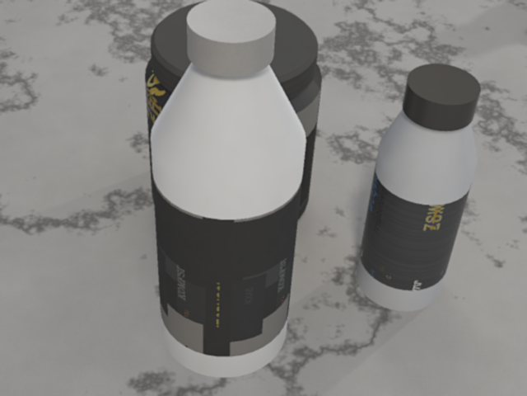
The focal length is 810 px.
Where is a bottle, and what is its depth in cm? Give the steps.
Pixel: (419, 189)
Endpoints: (374, 174), (466, 199)
Span in pixels = √((466 - 374)² + (199 - 174)²) = 95 px
Real span ≈ 4.1 cm
Distance from the camera = focal length × real span / span in pixels = 810 × 4.1 / 95 = 35.0 cm
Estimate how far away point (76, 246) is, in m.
0.417
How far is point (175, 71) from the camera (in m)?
0.362
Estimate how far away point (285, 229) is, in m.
0.316
